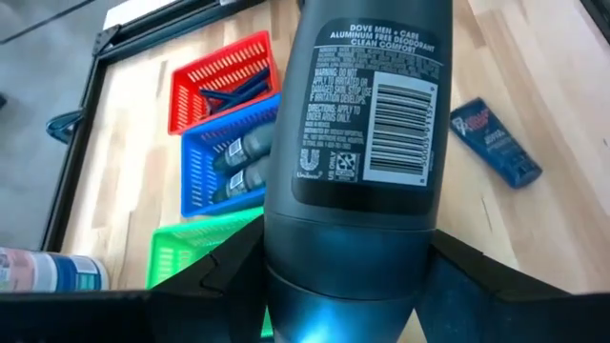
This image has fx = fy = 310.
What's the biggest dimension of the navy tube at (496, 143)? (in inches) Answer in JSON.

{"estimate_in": 4.0}

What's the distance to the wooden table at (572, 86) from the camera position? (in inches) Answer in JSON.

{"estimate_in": 12.5}

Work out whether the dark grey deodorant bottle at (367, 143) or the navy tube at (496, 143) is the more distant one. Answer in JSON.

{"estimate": "navy tube"}

